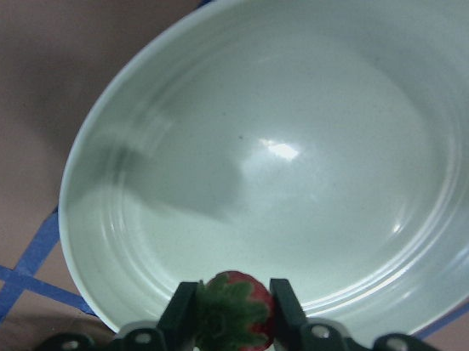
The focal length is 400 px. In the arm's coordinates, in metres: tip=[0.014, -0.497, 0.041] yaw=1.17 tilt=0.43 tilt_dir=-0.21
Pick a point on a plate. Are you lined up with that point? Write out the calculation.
Plate: at (280, 139)
Going straight down, the gripper lands at: (232, 299)
Offset right in the picture ≈ 0.023 m
Offset up in the picture ≈ 0.052 m
Picture right, in the arm's axes = (cos(yaw), sin(yaw)) = (cos(1.17), sin(1.17)) = (0.390, 0.921)
Picture up, in the arm's axes = (-sin(yaw), cos(yaw)) = (-0.921, 0.390)
Move = offset right × picture right + offset up × picture up = 0.023 × (0.390, 0.921) + 0.052 × (-0.921, 0.390) = (-0.039, 0.041) m
Target = tip + move = (0.014, -0.497) + (-0.039, 0.041) = (-0.025, -0.456) m
Distance to move = √((-0.039)² + 0.041²) = 0.057 m
Lined up (within 0.02 m)? 0.057 ≥ 0.02, so no
